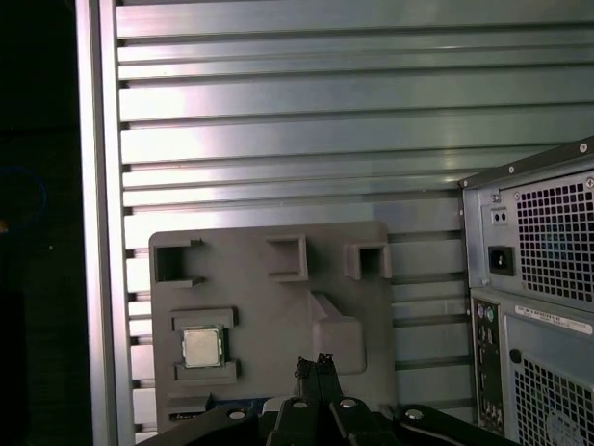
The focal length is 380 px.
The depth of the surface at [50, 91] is 47.0 inches.
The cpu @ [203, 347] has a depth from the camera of 13.0 inches.
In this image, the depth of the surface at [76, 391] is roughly 45.5 inches.
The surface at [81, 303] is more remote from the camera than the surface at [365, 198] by 31.8 inches.
